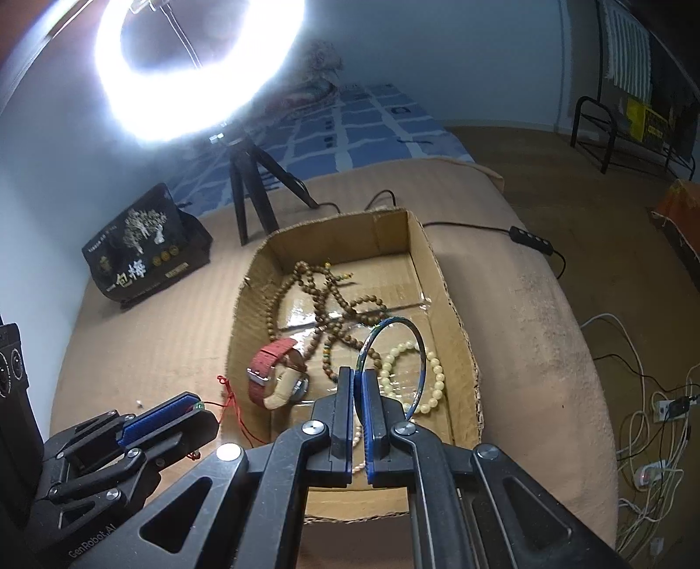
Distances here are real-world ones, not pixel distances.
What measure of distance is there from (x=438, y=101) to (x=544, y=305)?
1537 millimetres

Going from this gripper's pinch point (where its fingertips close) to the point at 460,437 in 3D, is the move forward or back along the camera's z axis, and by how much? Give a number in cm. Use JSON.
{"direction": "forward", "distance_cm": 3.9}

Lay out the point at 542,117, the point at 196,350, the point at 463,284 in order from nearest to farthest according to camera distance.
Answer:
the point at 463,284 → the point at 196,350 → the point at 542,117

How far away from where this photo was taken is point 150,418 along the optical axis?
0.107 m

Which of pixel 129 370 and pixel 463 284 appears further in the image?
pixel 129 370

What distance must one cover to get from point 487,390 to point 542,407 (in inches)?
2.28

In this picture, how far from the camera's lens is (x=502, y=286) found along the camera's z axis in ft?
0.847

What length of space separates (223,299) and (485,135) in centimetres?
158.5

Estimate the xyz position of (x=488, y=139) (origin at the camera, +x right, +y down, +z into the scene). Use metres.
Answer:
(0.763, -0.918, 1.153)

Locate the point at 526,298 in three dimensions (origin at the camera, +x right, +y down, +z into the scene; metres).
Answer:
(0.186, -0.006, 0.244)

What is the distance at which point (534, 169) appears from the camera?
36.80 inches

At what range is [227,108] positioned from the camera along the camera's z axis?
203 mm

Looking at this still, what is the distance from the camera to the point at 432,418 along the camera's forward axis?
0.194m

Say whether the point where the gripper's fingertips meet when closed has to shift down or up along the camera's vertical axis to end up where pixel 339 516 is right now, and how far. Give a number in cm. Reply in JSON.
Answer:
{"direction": "down", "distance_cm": 8.6}

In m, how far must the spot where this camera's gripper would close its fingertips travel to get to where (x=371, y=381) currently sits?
0.021

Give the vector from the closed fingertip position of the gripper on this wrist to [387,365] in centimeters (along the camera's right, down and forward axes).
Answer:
(3.0, 1.7, 9.9)

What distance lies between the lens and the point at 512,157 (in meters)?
1.015

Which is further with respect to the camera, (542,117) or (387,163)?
(542,117)

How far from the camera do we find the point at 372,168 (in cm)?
44.4

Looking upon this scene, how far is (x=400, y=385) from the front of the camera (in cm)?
21.9

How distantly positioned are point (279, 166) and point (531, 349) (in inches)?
14.43

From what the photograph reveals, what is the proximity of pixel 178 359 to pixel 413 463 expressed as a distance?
332mm

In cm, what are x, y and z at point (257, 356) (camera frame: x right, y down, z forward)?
(-7.4, 4.1, 19.8)

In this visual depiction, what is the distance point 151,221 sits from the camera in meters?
0.317

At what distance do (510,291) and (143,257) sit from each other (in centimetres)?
52.0

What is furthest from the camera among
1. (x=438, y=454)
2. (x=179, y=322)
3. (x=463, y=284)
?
(x=179, y=322)
